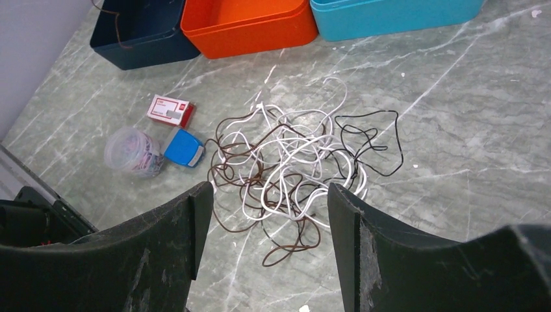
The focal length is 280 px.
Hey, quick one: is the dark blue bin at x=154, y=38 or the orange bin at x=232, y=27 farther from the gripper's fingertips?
The dark blue bin
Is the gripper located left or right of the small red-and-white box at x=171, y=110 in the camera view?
Right
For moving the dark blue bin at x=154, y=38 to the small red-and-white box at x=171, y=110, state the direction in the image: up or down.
Down
